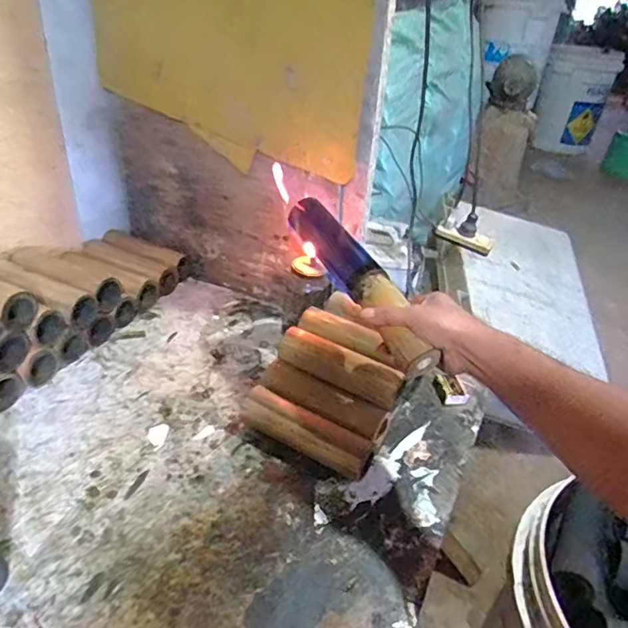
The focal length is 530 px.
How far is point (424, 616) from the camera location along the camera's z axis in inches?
41.28

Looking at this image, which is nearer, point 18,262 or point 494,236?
point 18,262

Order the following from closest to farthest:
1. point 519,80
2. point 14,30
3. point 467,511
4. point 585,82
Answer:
point 14,30 < point 467,511 < point 519,80 < point 585,82

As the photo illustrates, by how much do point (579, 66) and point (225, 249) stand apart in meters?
2.189

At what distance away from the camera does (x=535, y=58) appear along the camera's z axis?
2.457 m

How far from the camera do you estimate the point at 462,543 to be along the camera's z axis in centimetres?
109.0

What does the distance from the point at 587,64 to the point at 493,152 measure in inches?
38.43

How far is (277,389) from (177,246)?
0.409 metres

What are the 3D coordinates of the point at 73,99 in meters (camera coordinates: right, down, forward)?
(-0.386, -0.345, 0.852)

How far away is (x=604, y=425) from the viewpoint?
1.433ft

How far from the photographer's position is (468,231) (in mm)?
990

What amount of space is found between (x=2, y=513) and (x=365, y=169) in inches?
24.45

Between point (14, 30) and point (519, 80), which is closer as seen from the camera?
point (14, 30)

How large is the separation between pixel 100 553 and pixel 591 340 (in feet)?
3.634

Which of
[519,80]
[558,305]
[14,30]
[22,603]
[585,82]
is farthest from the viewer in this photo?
[585,82]

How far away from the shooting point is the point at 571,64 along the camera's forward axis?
2.386 meters

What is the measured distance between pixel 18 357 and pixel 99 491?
0.222 metres

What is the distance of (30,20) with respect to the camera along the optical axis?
2.422 ft

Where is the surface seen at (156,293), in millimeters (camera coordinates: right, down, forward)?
(-270, -35, 906)

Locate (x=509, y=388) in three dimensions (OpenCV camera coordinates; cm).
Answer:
(18.5, 7.1, 50.2)

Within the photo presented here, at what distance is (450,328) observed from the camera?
0.538 metres

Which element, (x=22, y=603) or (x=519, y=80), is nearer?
(x=22, y=603)

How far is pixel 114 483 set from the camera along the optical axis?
2.029ft
